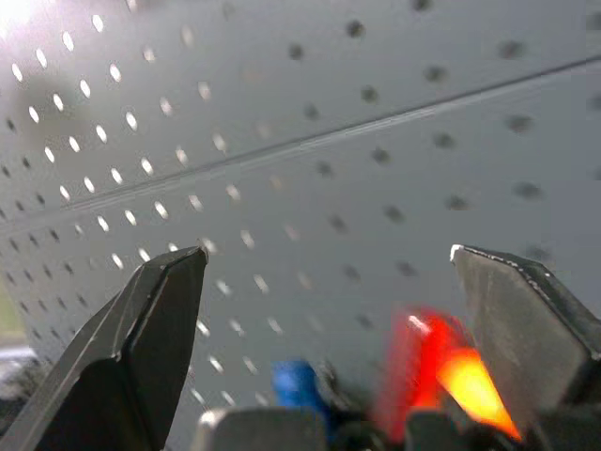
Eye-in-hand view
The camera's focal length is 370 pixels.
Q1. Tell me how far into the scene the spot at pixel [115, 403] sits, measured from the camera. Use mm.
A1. ~62 mm

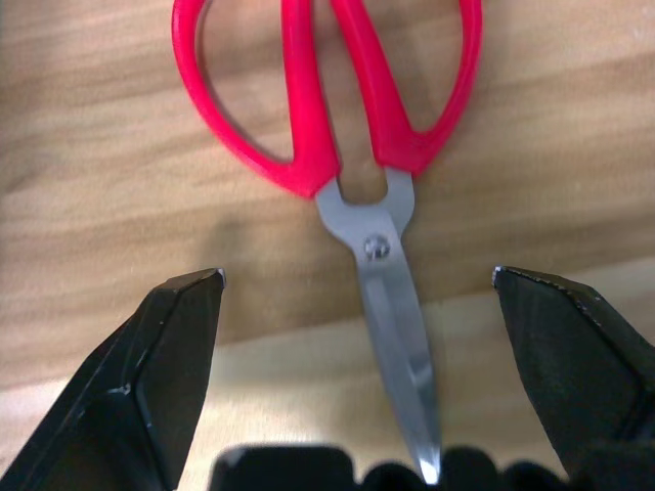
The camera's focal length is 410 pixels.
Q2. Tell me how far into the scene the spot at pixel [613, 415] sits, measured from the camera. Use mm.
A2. ~65 mm

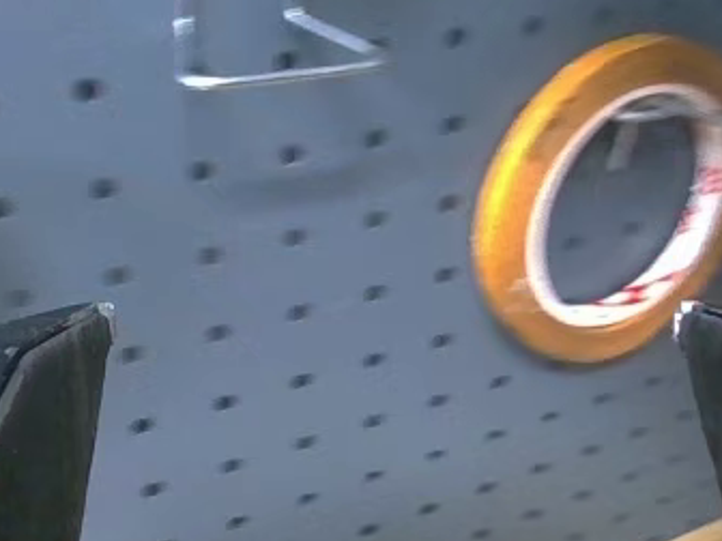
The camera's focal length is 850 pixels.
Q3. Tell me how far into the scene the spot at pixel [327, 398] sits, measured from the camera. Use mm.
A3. ~283 mm

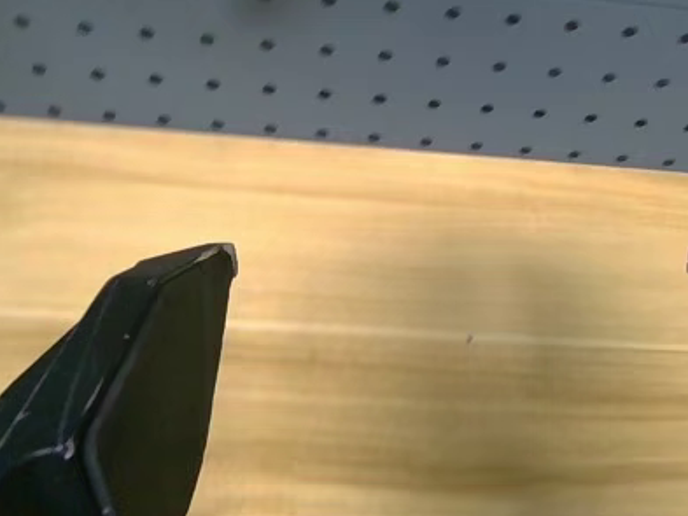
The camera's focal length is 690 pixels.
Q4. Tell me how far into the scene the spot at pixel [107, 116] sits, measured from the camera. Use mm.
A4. ~335 mm

